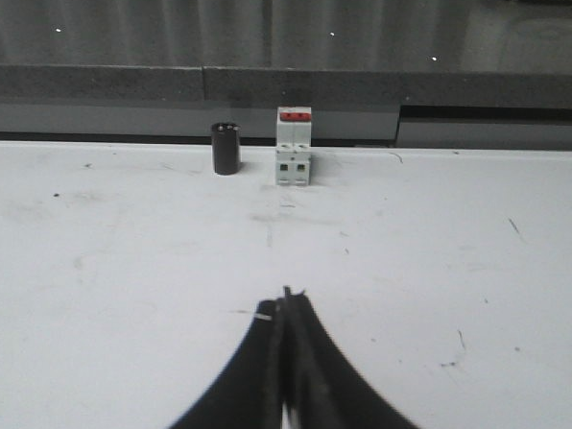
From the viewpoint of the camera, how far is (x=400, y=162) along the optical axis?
54.0 centimetres

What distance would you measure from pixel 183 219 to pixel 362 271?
0.566 feet

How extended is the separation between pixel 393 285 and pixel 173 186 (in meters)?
0.25

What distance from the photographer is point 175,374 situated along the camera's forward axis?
0.983 feet

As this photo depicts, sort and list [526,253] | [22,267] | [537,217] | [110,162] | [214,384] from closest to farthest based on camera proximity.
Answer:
[214,384], [22,267], [526,253], [537,217], [110,162]

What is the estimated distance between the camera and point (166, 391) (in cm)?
29.0

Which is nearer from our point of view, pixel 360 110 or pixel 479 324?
pixel 479 324

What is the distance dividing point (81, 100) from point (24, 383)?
0.35 meters

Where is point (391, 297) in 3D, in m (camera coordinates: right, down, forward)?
(0.079, 0.063, 0.360)

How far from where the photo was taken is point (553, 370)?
1.011 feet

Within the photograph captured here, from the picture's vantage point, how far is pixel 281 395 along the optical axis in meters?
0.08

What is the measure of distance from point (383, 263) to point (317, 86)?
0.755ft

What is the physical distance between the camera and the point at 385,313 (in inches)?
13.66

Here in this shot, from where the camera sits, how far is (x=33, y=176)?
50.1 centimetres

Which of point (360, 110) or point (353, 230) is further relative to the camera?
point (360, 110)

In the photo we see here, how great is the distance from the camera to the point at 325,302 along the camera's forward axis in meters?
0.35

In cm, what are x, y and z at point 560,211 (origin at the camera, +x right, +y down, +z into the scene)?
(26.2, -0.3, 46.1)

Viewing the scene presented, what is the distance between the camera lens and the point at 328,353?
0.09 metres

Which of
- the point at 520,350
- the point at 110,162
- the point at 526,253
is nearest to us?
the point at 520,350

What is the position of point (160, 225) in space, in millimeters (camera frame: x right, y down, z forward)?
(-115, 10, 434)

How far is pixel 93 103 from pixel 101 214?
0.17m

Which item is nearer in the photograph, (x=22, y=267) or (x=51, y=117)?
(x=22, y=267)

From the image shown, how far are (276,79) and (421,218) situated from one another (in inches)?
8.64
